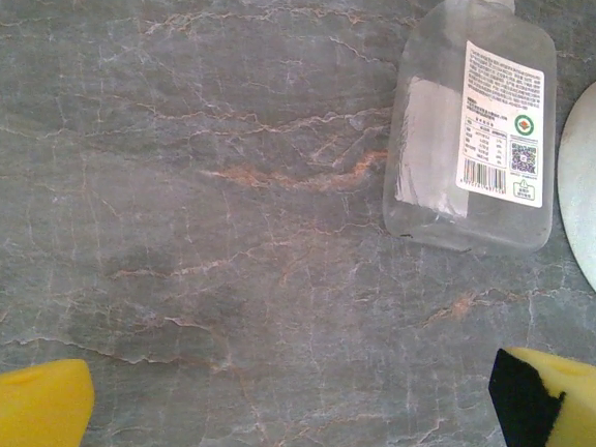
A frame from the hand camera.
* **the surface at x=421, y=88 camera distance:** 8.6in
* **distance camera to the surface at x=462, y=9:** 9.0in
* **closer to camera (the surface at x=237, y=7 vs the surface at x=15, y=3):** the surface at x=15, y=3
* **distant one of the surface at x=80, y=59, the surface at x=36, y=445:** the surface at x=80, y=59
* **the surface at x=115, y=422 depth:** 7.5in
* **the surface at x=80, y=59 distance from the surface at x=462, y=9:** 8.2in
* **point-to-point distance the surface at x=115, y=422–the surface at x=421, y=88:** 9.0in
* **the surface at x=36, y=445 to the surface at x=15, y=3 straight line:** 8.3in
